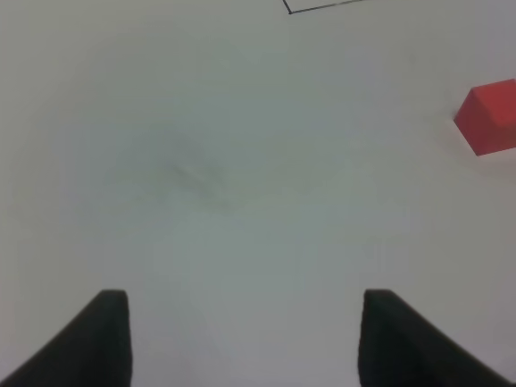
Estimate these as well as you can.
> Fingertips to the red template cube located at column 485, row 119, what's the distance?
About 14 inches.
